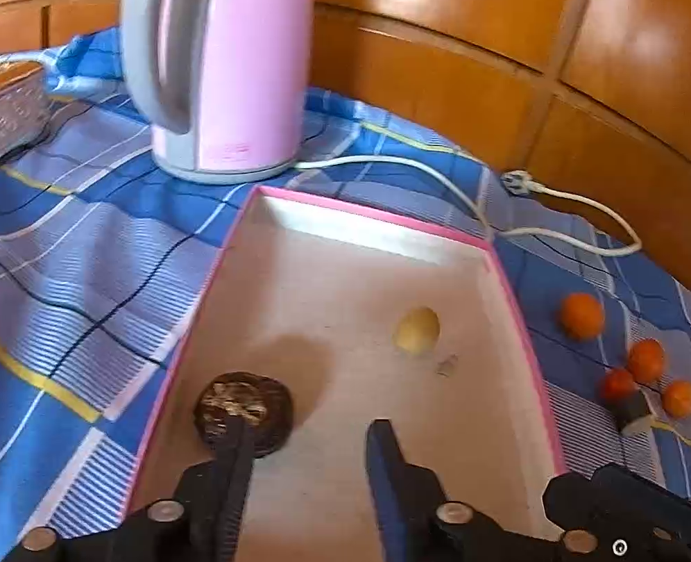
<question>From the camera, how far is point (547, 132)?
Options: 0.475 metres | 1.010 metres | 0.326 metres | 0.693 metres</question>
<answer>0.475 metres</answer>
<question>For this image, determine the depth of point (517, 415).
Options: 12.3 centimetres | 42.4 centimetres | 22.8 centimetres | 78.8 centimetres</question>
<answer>22.8 centimetres</answer>
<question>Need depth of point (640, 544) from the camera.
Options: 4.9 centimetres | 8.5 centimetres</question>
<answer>8.5 centimetres</answer>
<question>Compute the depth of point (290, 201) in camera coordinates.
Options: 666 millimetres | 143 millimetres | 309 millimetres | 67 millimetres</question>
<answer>309 millimetres</answer>
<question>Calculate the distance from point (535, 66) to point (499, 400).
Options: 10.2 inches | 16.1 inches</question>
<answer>16.1 inches</answer>
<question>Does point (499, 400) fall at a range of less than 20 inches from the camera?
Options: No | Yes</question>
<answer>Yes</answer>
